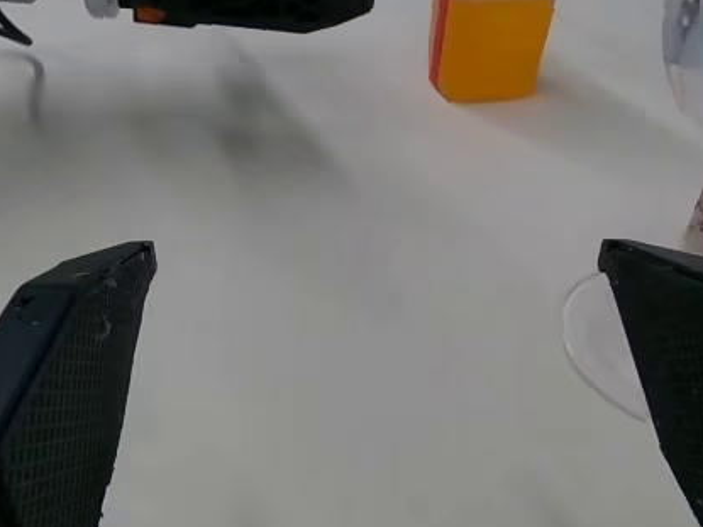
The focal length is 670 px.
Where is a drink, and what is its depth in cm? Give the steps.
Pixel: (492, 33)
Edges: (432, 40), (546, 40)
Span in pixels = 546 - 432 = 114 px
Physical span: about 6.2 cm
Distance from the camera = focal length * physical span / span in pixels = 670 * 6.2 / 114 = 36.4 cm
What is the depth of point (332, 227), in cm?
28.5
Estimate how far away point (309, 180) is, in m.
0.313
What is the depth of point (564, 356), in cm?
23.2
